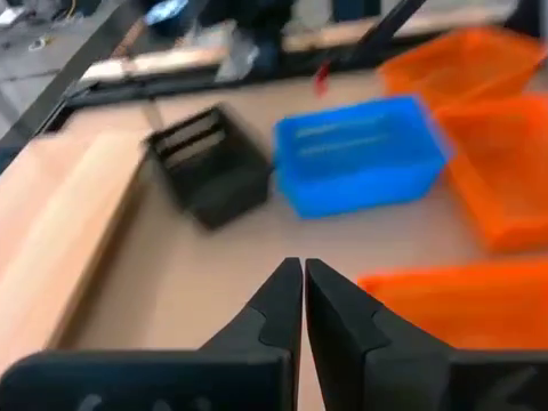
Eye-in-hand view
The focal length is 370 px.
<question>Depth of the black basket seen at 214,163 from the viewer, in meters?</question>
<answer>roughly 0.458 meters</answer>
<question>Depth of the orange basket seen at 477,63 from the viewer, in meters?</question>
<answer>roughly 0.465 meters</answer>
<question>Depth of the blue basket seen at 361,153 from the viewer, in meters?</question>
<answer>roughly 0.420 meters</answer>
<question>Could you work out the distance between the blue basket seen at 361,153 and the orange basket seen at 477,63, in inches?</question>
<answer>roughly 8.1 inches</answer>
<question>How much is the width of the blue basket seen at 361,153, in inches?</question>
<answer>roughly 6.1 inches</answer>
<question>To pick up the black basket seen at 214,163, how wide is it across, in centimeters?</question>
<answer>roughly 11.4 centimeters</answer>
